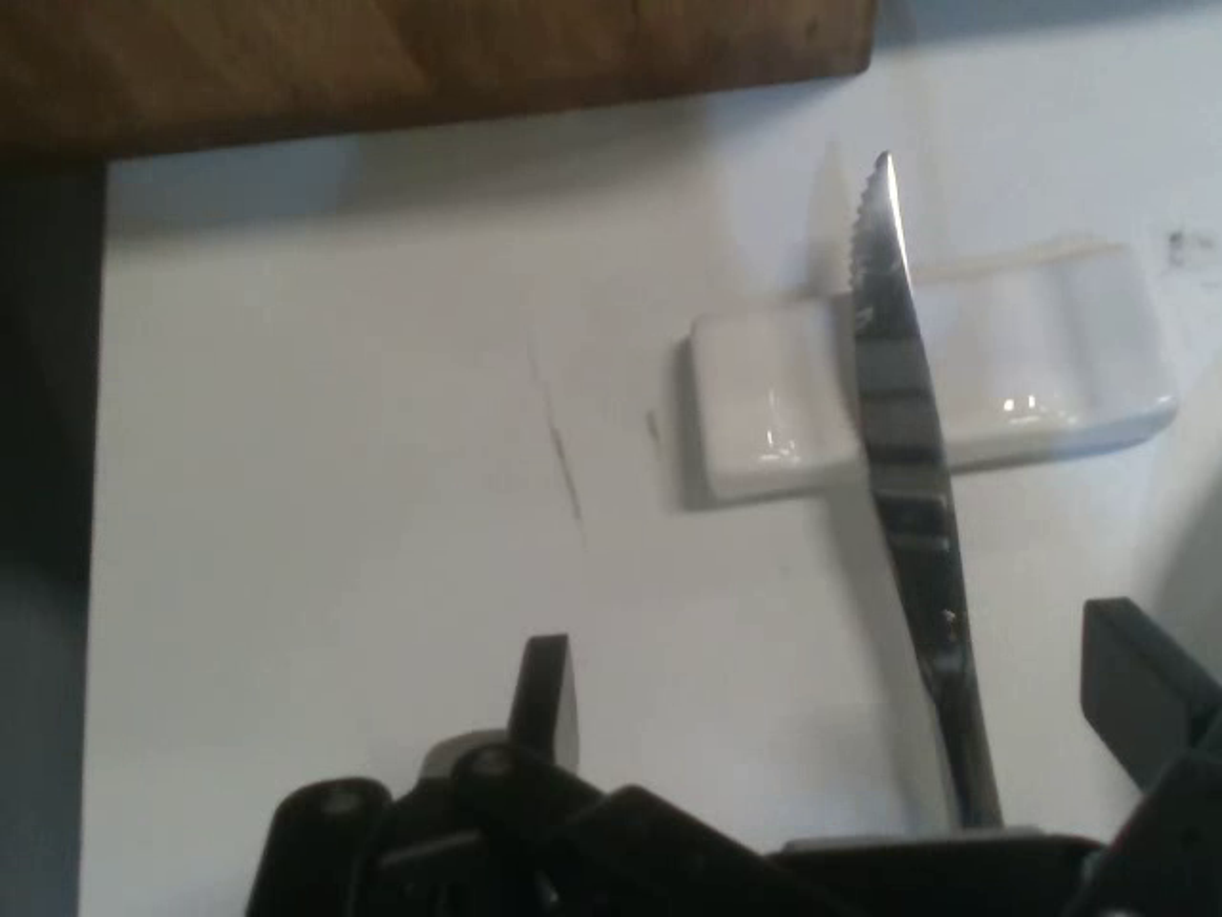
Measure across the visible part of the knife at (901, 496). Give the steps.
Physical size ~ 1.8 cm
Edges: (873, 502), (951, 487)
Size in the image = sqrt((951 - 873)**2 + (502 - 487)**2) = 79 px
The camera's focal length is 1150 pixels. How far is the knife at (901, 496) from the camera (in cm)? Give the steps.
Depth = focal length * physical size / size in the image = 1150 * 1.8 / 79 = 26.2 cm
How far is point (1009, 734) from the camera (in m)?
0.261
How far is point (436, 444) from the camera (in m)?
0.296
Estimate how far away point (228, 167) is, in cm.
32.1
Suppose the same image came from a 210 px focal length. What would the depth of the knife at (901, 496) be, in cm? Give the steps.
Depth = focal length * physical size / size in the image = 210 * 1.8 / 79 = 4.8 cm
